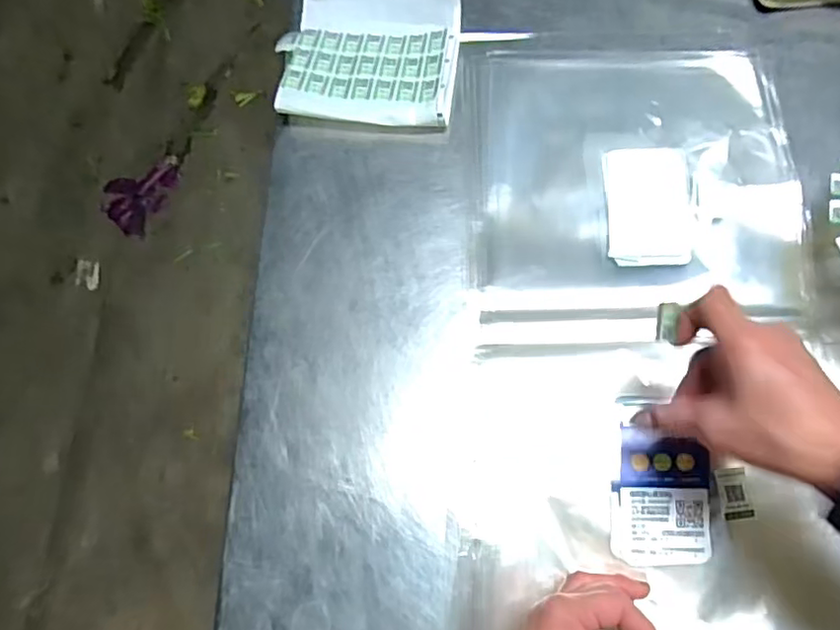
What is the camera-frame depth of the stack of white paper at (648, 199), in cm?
49.9
